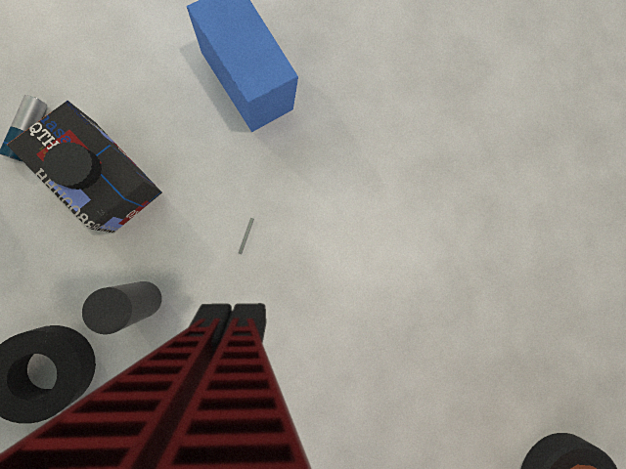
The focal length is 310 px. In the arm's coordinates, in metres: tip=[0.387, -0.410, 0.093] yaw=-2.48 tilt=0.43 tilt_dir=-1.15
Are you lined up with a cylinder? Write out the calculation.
Cylinder: at (120, 306)
Going straight down, the gripper lands at: (255, 280)
Offset right in the picture ≈ -0.081 m
Offset up in the picture ≈ -0.010 m
Picture right, in the arm's axes = (cos(yaw), sin(yaw)) = (cos(-2.48), sin(-2.48)) = (-0.789, -0.614)
Picture up, in the arm's axes = (-sin(yaw), cos(yaw)) = (0.614, -0.789)
Move = offset right * picture right + offset up * picture up = -0.081 * (-0.789, -0.614) + (-0.010) * (0.614, -0.789) = (0.058, 0.058) m
Target = tip + move = (0.387, -0.410) + (0.058, 0.058) = (0.445, -0.352) m
Length of the move = sqrt(0.058^2 + 0.058^2) = 0.082 m
Lined up (within 0.02 m)? 0.082 >= 0.02, so no
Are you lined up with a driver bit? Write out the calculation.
Driver bit: at (245, 235)
Going straight down, the gripper lands at: (255, 280)
Offset right in the picture ≈ -0.008 m
Offset up in the picture ≈ 0.039 m
Picture right, in the arm's axes = (cos(yaw), sin(yaw)) = (cos(-2.48), sin(-2.48)) = (-0.789, -0.614)
Picture up, in the arm's axes = (-sin(yaw), cos(yaw)) = (0.614, -0.789)
Move = offset right * picture right + offset up * picture up = -0.008 * (-0.789, -0.614) + 0.039 * (0.614, -0.789) = (0.030, -0.026) m
Target = tip + move = (0.387, -0.410) + (0.030, -0.026) = (0.417, -0.436) m
Length of the move = sqrt(0.030^2 + (-0.026)^2) = 0.040 m
Lined up (within 0.02 m)? 0.040 >= 0.02, so no
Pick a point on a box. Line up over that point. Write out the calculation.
Box: at (114, 179)
Going straight down, the gripper lands at: (255, 280)
Offset right in the picture ≈ -0.096 m
Offset up in the picture ≈ 0.076 m
Picture right, in the arm's axes = (cos(yaw), sin(yaw)) = (cos(-2.48), sin(-2.48)) = (-0.789, -0.614)
Picture up, in the arm's axes = (-sin(yaw), cos(yaw)) = (0.614, -0.789)
Move = offset right * picture right + offset up * picture up = -0.096 * (-0.789, -0.614) + 0.076 * (0.614, -0.789) = (0.122, -0.001) m
Target = tip + move = (0.387, -0.410) + (0.122, -0.001) = (0.509, -0.411) m
Length of the move = sqrt(0.122^2 + (-0.001)^2) = 0.122 m
Lined up to begin with (within 0.02 m)? 0.122 >= 0.02, so no
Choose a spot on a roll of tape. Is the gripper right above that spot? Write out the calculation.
Roll of tape: at (68, 364)
Going straight down, the gripper lands at: (255, 280)
Offset right in the picture ≈ -0.131 m
Offset up in the picture ≈ -0.056 m
Picture right, in the arm's axes = (cos(yaw), sin(yaw)) = (cos(-2.48), sin(-2.48)) = (-0.789, -0.614)
Picture up, in the arm's axes = (-sin(yaw), cos(yaw)) = (0.614, -0.789)
Move = offset right * picture right + offset up * picture up = -0.131 * (-0.789, -0.614) + (-0.056) * (0.614, -0.789) = (0.069, 0.125) m
Target = tip + move = (0.387, -0.410) + (0.069, 0.125) = (0.456, -0.285) m
Length of the move = sqrt(0.069^2 + 0.125^2) = 0.143 m
Lined up (within 0.02 m)? 0.143 >= 0.02, so no
